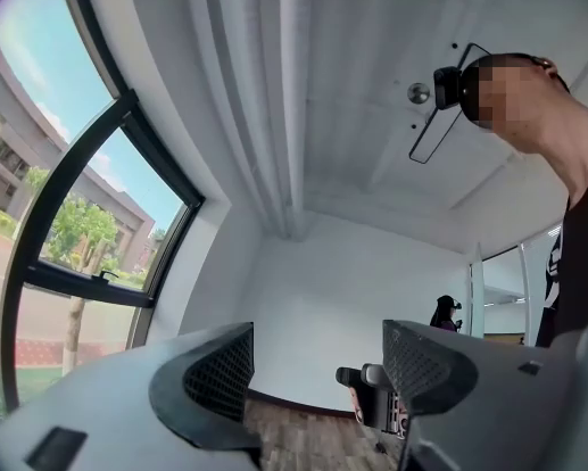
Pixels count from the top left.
Operator: Estimate the distance between the camera and point 336,113.
Robot: Its depth is about 1.61 m.
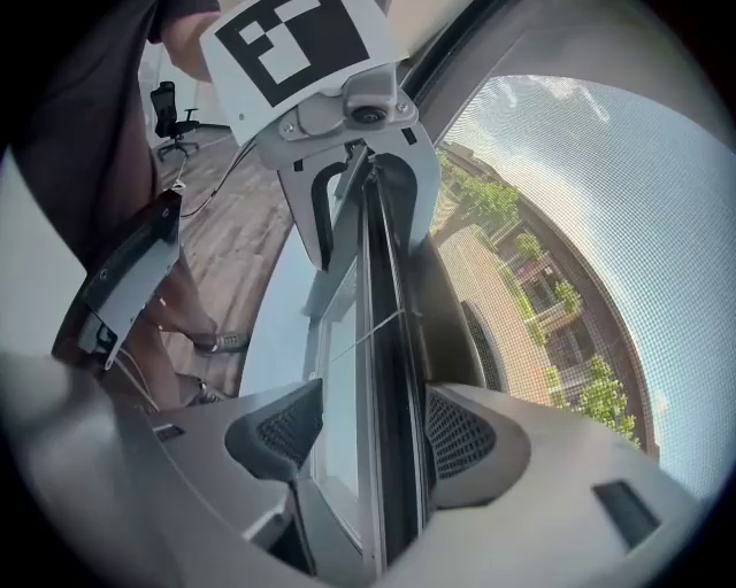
Operator: Estimate the distance between the camera and point 229,237.
Robot: Its depth is about 1.09 m.
